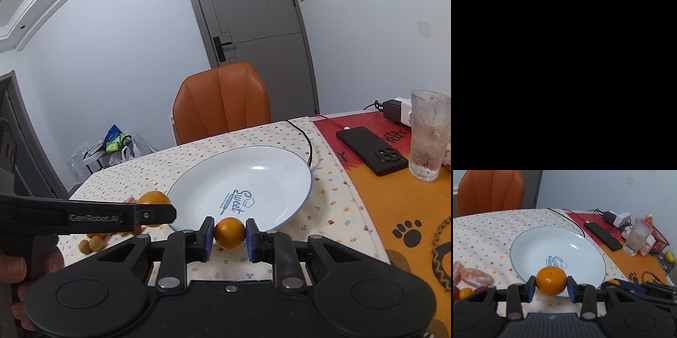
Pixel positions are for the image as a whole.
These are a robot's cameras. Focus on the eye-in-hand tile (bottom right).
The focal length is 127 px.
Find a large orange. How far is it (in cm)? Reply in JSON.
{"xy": [550, 281], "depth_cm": 13.4}
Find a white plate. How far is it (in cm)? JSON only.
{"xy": [536, 244], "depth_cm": 30.9}
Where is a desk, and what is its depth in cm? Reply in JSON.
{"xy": [468, 237], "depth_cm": 29.4}
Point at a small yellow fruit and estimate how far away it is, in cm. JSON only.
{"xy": [465, 293], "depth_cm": 16.7}
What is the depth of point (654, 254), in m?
0.468
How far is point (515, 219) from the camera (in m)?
0.406
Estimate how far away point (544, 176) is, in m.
1.623
